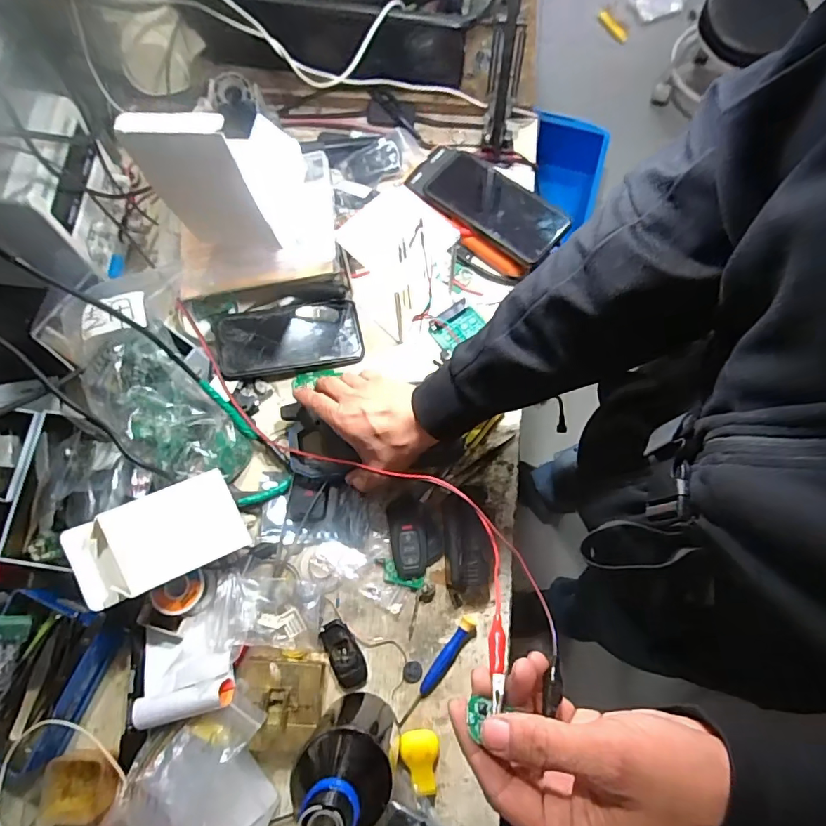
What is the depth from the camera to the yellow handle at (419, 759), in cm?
47.6
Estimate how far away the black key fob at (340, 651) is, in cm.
49.8
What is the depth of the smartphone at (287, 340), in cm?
55.4
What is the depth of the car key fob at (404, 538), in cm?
51.8
